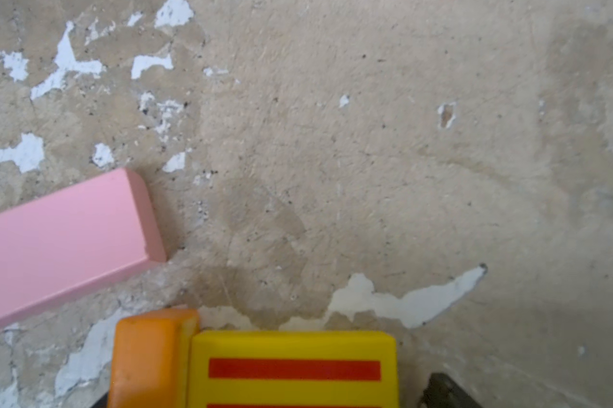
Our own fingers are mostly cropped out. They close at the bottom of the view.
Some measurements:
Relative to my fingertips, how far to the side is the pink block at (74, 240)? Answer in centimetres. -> left: 6.1cm
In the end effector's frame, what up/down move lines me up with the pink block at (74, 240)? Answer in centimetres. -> up: 3.6cm
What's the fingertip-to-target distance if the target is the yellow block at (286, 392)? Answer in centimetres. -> 1.4cm
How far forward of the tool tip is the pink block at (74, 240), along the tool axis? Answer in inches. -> 0.8in
